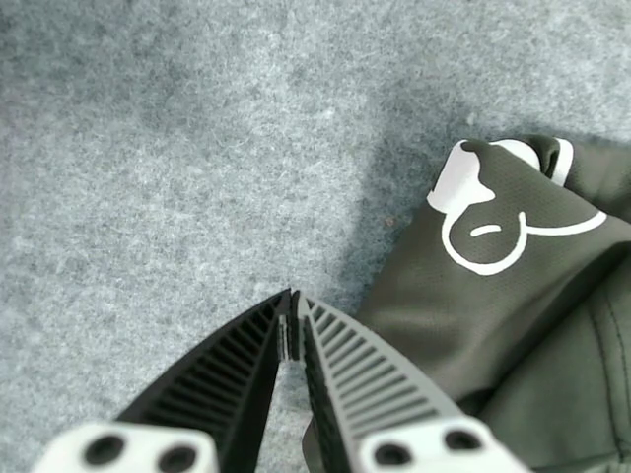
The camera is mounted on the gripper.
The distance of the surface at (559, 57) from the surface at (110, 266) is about 20 centimetres.
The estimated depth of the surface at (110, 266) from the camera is 19 centimetres.
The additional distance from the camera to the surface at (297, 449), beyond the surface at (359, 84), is 4 centimetres.
